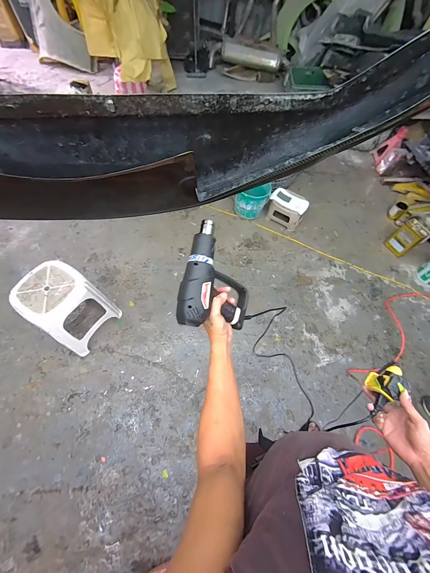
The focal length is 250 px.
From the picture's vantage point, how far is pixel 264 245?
1981 millimetres

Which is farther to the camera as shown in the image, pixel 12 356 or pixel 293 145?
pixel 12 356

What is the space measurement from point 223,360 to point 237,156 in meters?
0.456

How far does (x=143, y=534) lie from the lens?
3.841ft

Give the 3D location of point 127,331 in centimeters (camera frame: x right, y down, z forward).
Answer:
(-56.4, 29.3, 159.3)

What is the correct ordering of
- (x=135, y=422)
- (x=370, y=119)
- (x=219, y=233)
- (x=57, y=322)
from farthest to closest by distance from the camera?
(x=219, y=233), (x=135, y=422), (x=57, y=322), (x=370, y=119)

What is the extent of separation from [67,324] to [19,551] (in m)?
1.081

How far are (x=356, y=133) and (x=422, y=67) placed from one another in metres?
0.141

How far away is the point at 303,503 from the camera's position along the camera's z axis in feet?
0.907

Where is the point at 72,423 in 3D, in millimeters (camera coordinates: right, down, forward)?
(-784, 754, 1357)

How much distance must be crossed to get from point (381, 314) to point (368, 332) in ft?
0.663

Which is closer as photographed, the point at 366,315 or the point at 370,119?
the point at 370,119

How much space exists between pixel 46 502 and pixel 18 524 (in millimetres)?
137

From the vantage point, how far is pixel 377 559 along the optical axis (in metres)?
0.209

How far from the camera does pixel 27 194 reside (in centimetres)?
56.4

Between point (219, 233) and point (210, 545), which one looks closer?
point (210, 545)

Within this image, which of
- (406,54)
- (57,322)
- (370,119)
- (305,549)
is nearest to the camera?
(305,549)

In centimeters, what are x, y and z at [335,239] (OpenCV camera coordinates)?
(101.3, -39.8, 206.0)

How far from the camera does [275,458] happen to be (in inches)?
16.88

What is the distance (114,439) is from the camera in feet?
4.296

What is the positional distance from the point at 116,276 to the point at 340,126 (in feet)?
5.280

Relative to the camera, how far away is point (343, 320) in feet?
5.579

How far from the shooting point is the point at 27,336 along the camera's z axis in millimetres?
1503
